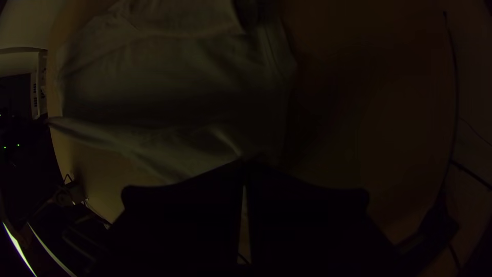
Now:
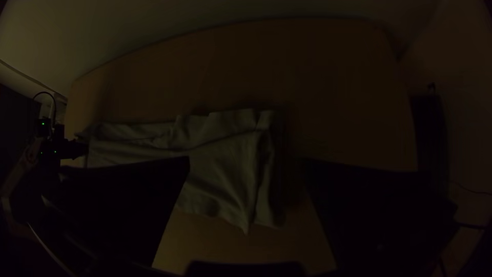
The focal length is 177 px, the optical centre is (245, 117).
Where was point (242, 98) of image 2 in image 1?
out of view
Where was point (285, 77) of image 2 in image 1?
out of view
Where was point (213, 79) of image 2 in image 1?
out of view
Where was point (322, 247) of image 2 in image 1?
[354, 129]
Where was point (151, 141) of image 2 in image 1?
[115, 16]
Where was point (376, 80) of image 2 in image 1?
out of view
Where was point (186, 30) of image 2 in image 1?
out of view
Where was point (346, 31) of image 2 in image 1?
out of view
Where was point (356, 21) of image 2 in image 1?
out of view
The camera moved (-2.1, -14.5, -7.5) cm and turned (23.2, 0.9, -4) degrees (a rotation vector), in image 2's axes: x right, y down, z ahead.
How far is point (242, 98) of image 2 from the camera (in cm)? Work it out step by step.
Match in image 1: out of view, so can't triangulate
Depth ≈ 32.5 cm
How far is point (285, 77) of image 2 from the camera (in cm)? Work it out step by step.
Match in image 1: out of view, so can't triangulate
Depth ≈ 32.0 cm
